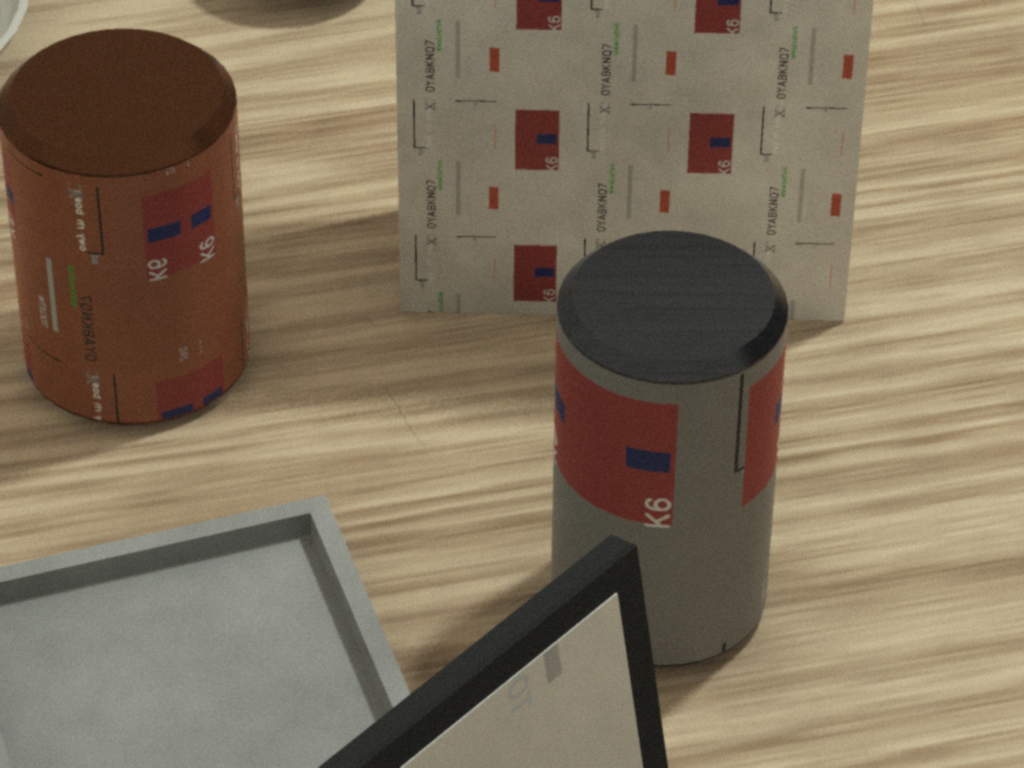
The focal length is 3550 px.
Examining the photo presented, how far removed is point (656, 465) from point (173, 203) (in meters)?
0.18

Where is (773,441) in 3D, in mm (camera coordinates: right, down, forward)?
(76, 17, 1028)

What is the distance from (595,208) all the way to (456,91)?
6.5 cm

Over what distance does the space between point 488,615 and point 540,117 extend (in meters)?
0.16

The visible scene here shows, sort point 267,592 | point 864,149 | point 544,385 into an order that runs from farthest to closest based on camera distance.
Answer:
1. point 864,149
2. point 544,385
3. point 267,592

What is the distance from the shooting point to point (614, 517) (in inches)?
40.40

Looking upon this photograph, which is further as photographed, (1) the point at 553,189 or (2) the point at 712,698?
(1) the point at 553,189

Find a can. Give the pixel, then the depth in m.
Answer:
(672, 429), 0.998 m

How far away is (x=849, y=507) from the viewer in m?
1.12

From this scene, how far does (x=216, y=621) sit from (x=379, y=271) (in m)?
0.18

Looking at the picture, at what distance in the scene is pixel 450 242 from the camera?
116.8 centimetres

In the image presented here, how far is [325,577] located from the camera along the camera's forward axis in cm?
109.1

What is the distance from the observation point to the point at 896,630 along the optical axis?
1080mm

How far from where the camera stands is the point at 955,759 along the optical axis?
1040 millimetres

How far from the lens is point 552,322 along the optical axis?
3.892ft

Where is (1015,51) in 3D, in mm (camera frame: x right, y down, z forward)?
(185, -122, 1303)

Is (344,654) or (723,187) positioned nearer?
(344,654)

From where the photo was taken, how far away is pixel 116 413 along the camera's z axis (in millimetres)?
1138
